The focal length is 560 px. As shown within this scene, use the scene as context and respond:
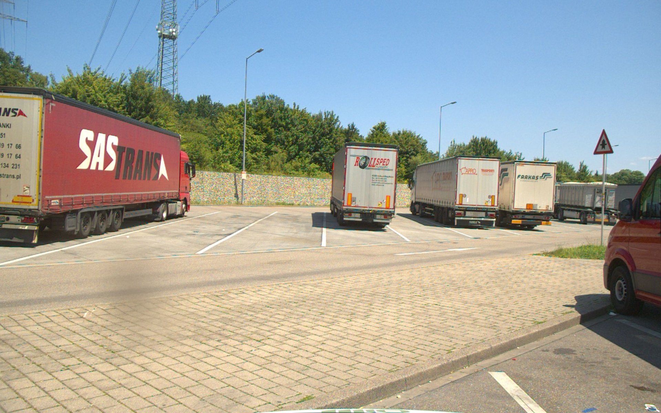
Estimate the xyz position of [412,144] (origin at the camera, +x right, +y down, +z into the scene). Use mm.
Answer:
(9856, -7191, 71216)

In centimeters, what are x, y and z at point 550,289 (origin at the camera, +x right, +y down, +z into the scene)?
(365, 140, 946)

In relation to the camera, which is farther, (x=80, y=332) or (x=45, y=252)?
(x=45, y=252)

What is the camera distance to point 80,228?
17.1m

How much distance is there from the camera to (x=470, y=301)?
816 centimetres

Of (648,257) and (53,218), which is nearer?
(648,257)

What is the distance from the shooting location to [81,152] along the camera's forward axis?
1682cm

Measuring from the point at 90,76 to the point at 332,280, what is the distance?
39820 millimetres

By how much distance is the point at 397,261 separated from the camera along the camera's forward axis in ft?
45.8

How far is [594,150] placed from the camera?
17.2 metres

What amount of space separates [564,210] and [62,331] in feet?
165

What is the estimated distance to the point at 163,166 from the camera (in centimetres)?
2528

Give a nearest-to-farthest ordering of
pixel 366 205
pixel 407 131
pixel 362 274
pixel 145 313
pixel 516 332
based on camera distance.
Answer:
pixel 516 332, pixel 145 313, pixel 362 274, pixel 366 205, pixel 407 131

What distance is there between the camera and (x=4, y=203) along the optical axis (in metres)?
14.6

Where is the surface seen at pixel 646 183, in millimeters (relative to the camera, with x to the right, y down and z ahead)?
(4259, -261, 7621)

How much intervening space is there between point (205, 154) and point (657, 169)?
4408 cm

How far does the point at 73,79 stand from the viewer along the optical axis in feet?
145

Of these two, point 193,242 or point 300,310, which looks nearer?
point 300,310

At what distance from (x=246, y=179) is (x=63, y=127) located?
3362 cm

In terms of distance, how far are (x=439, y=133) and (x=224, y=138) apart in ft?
95.2

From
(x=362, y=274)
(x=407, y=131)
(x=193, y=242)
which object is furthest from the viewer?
(x=407, y=131)

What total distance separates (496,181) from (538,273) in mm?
21484

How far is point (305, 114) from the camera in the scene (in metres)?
59.1
